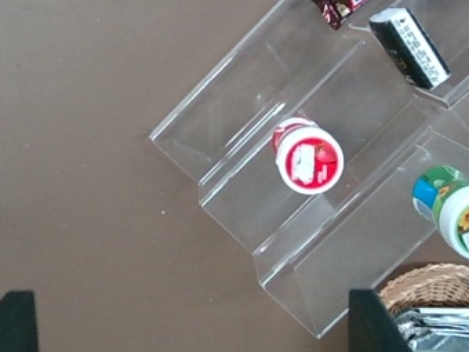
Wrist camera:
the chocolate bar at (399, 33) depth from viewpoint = 0.42 m
